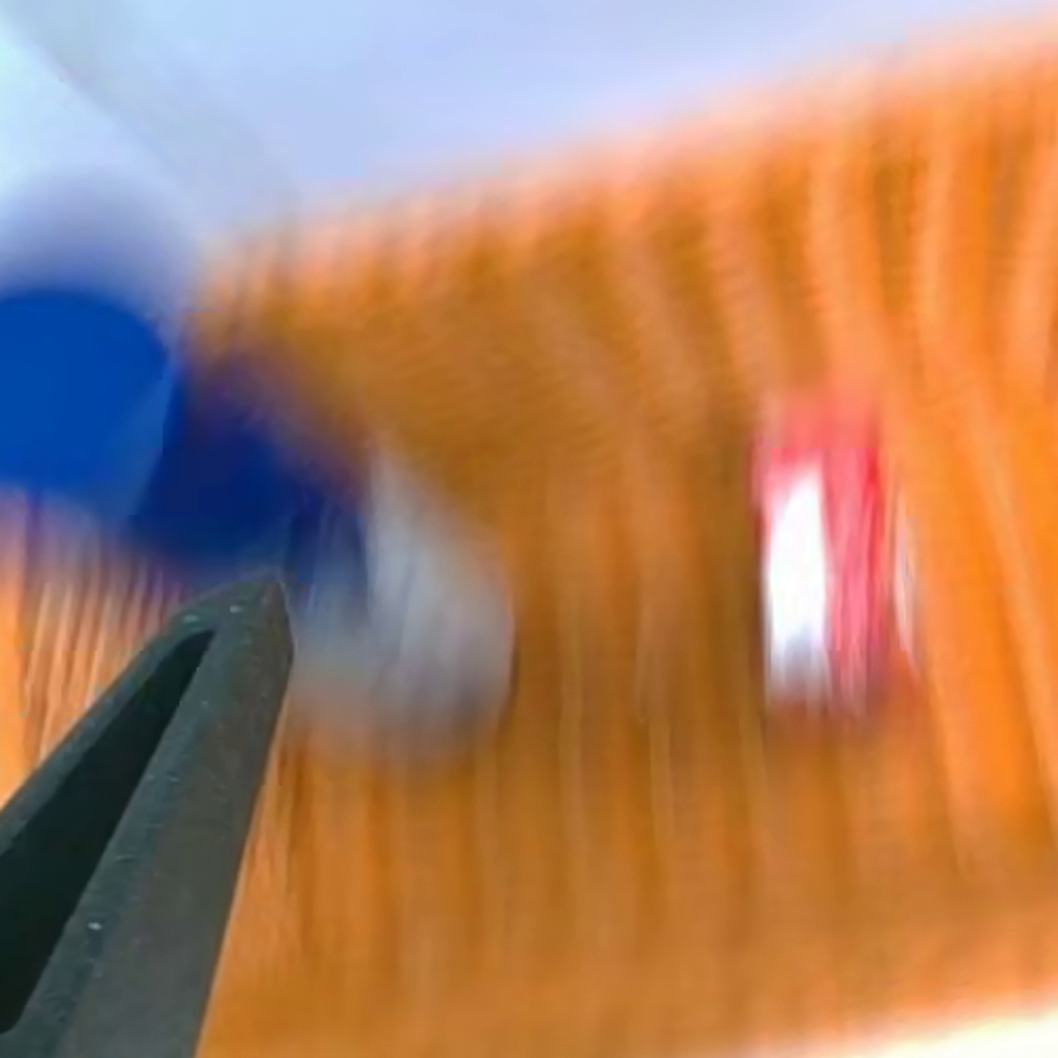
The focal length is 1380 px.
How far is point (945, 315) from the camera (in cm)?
33.2
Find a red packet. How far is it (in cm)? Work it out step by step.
Pixel: (828, 501)
Edges: (760, 559), (901, 552)
Size in the image = sqrt((901 - 760)**2 + (559 - 552)**2) = 141 px
Actual size ~ 2.7 cm
Distance = focal length * actual size / size in the image = 1380 * 2.7 / 141 = 26.4 cm
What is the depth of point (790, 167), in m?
0.295
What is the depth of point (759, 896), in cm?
33.7
